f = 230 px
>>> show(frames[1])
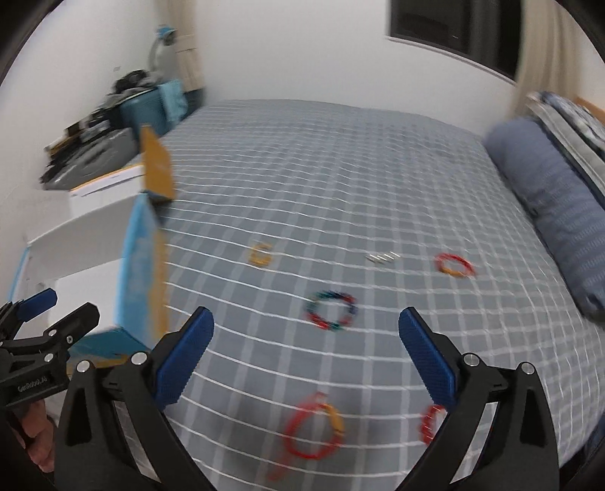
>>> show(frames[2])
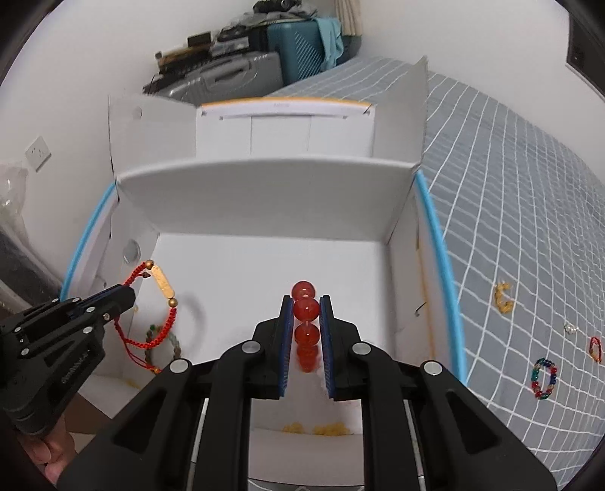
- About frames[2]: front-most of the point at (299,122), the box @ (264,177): box @ (264,177)
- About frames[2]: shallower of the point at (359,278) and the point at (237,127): point at (359,278)
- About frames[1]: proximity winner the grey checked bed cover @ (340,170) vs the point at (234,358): point at (234,358)
